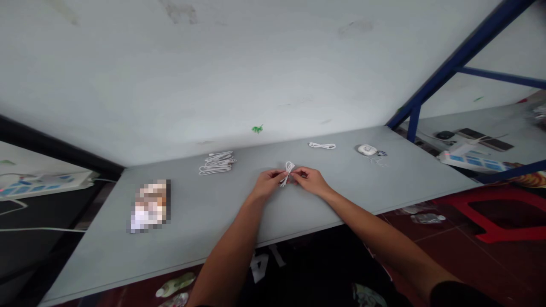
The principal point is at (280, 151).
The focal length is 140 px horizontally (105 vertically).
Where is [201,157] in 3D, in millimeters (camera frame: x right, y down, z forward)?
(-296, 28, 510)

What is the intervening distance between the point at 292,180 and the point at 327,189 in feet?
0.359

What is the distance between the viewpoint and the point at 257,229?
32.2 centimetres

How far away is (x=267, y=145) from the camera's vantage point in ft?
1.951

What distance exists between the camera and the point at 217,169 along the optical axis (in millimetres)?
465

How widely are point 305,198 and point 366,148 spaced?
331mm

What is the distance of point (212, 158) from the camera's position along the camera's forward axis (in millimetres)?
500

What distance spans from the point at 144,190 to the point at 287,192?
0.431 m

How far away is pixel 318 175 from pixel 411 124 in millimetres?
546

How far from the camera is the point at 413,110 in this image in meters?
0.547

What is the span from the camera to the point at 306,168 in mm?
385

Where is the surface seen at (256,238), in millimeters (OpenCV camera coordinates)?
(-56, 266, 315)

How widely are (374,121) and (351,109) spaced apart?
0.145 m

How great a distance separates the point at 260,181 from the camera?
369 mm

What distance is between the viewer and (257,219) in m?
0.325

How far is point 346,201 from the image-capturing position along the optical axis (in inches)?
13.22

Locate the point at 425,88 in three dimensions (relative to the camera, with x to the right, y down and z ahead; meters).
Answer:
(0.514, -0.298, 0.482)

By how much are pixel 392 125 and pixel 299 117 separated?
44.8 centimetres
